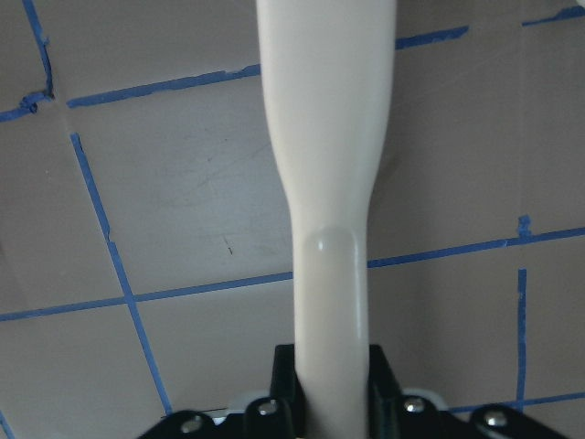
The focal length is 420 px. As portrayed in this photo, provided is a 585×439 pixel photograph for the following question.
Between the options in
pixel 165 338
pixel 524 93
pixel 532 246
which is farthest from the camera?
pixel 165 338

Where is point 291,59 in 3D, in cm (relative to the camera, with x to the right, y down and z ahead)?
(-0.1, -4.9, 12.9)

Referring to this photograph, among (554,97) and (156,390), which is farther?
(156,390)

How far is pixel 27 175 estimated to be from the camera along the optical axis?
0.475m

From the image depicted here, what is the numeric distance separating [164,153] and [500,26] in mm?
370

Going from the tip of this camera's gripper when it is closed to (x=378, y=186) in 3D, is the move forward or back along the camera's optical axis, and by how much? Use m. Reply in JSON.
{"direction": "forward", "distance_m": 0.317}

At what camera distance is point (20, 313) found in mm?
538

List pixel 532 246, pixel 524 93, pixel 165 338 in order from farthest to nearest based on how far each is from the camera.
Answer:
pixel 165 338
pixel 532 246
pixel 524 93

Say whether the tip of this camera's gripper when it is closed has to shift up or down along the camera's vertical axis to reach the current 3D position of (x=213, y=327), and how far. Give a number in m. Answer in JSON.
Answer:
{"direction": "down", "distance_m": 0.079}

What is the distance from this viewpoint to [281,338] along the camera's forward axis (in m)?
0.549

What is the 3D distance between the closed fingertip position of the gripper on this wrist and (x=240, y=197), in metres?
0.342

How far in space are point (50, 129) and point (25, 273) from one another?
18.6cm

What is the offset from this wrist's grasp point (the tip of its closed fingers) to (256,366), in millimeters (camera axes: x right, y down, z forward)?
(-64, 136, 404)

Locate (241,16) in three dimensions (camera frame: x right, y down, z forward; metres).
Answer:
(-0.053, -0.202, 0.418)

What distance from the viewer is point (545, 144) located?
0.458m

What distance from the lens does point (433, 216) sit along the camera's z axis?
0.489 m

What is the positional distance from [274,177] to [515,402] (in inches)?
17.87

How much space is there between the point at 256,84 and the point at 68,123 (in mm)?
208

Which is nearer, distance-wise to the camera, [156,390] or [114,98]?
[114,98]

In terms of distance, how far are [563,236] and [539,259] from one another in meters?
0.037

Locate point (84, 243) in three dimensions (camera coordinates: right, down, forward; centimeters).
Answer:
(-25.0, 2.7, 50.4)

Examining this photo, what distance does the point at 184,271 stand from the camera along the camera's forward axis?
20.32 inches

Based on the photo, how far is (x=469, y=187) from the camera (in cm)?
47.6

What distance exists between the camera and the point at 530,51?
16.79 inches

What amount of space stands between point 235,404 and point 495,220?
0.413m

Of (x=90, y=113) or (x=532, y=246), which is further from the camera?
(x=532, y=246)

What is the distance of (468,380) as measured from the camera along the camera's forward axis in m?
0.569
